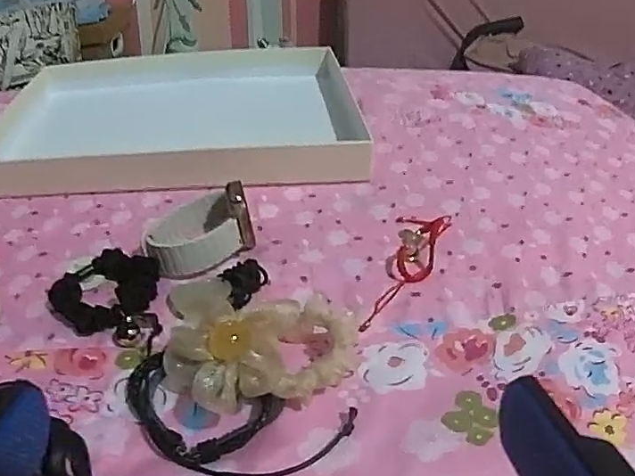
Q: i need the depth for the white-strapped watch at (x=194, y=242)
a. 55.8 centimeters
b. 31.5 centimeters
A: b
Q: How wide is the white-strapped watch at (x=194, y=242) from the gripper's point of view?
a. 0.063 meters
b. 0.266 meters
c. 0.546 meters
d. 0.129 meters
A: a
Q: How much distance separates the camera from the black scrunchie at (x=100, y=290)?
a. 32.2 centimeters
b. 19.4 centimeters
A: a
